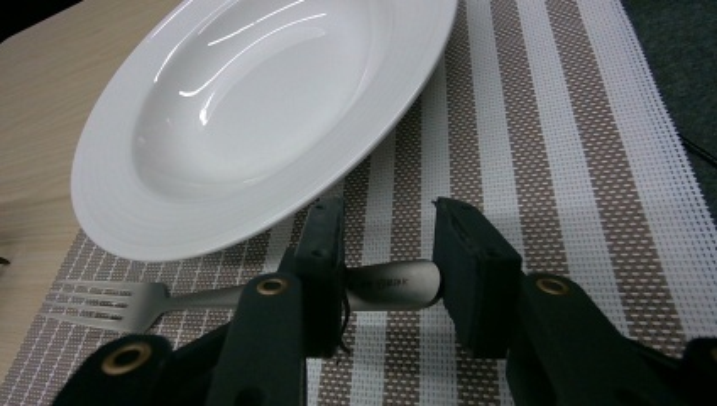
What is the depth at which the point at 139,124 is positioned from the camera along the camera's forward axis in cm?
20.7

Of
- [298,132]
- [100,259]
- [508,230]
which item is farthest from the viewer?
[100,259]

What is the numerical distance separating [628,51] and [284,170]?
0.138 m

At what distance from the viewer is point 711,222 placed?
0.104 metres

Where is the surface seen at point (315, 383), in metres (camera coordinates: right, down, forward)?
(-0.014, 0.062, 0.126)

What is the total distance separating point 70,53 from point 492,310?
0.533 metres

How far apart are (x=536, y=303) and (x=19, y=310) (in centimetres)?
28.0

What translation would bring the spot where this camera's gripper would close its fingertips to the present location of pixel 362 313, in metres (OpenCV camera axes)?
(-0.007, 0.031, 0.019)

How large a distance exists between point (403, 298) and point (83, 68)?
0.439 meters

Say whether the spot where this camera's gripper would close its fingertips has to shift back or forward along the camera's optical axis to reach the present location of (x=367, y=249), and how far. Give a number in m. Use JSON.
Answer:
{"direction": "forward", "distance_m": 0.031}

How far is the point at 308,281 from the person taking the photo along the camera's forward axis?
7.4 centimetres

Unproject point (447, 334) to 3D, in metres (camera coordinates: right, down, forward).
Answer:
(0.029, 0.042, 0.117)

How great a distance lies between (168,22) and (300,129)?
0.450 ft

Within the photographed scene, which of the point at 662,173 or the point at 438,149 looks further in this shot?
the point at 438,149

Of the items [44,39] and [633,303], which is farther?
[44,39]

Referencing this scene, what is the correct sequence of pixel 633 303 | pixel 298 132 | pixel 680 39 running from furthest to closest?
pixel 680 39
pixel 298 132
pixel 633 303

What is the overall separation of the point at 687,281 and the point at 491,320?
68 millimetres

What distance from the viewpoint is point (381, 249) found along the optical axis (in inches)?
5.55

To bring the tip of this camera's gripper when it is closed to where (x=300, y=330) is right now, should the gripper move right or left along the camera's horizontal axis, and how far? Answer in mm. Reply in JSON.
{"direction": "left", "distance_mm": 18}

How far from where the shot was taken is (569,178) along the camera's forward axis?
12.5 cm

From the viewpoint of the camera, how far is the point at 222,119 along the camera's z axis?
0.214 meters

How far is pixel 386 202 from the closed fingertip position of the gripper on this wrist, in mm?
39

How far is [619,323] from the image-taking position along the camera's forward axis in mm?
101

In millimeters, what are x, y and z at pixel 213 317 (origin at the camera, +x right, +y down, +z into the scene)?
(-60, 48, 154)

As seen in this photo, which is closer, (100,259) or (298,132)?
(298,132)

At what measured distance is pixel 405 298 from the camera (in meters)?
0.088

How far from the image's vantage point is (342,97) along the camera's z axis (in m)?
0.181
